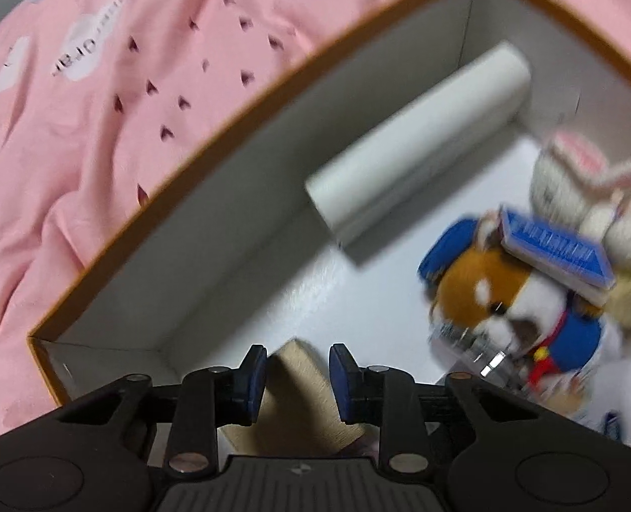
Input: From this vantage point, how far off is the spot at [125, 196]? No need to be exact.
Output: 9 inches
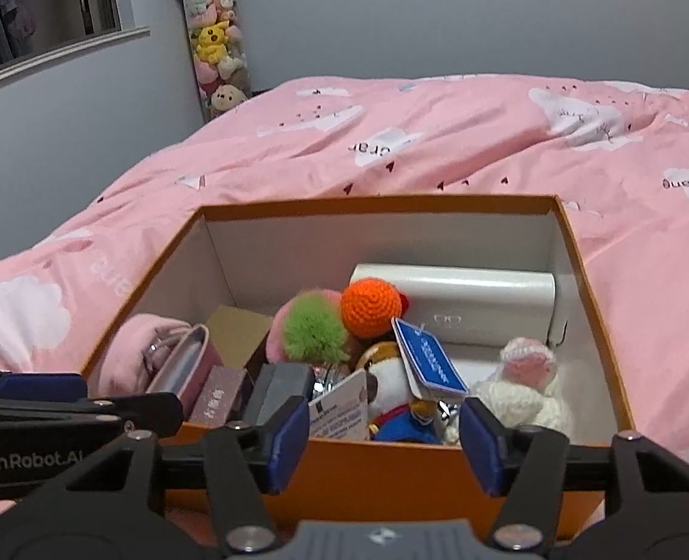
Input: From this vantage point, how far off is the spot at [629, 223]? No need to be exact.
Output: 16 inches
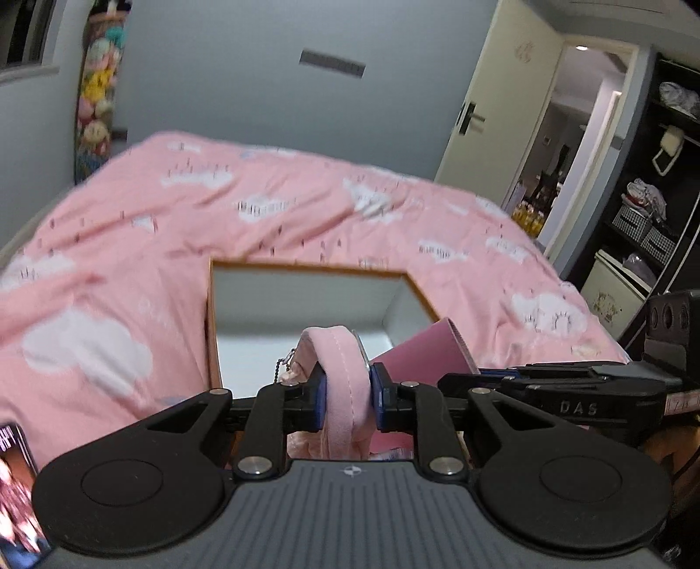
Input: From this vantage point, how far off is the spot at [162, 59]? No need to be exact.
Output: 55 inches
